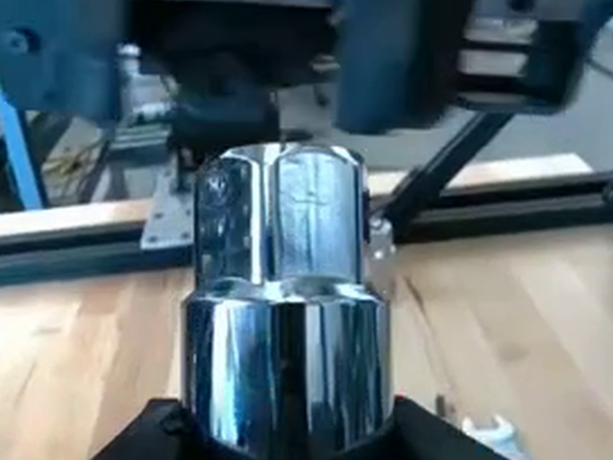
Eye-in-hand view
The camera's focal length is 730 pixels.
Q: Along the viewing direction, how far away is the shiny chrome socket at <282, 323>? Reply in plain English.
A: The shiny chrome socket at <282, 323> is at a depth of 0.082 metres.
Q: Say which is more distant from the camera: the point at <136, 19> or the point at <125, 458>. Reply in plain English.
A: Between the point at <136, 19> and the point at <125, 458>, the greater distance from the camera belongs to the point at <136, 19>.
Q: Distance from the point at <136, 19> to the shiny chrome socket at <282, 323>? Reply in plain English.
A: The real-world distance between the shiny chrome socket at <282, 323> and the point at <136, 19> is approximately 0.125 metres.
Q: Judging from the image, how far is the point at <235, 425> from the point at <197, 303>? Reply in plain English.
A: A straight line from the point at <235, 425> to the point at <197, 303> would be 0.016 metres long.
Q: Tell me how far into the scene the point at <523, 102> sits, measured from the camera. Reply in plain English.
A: The point at <523, 102> is at a depth of 0.204 metres.
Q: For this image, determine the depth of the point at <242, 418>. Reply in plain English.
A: The photo places the point at <242, 418> at a depth of 0.081 metres.
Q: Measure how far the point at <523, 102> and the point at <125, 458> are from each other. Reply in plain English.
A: A straight line from the point at <523, 102> to the point at <125, 458> would be 0.159 metres long.
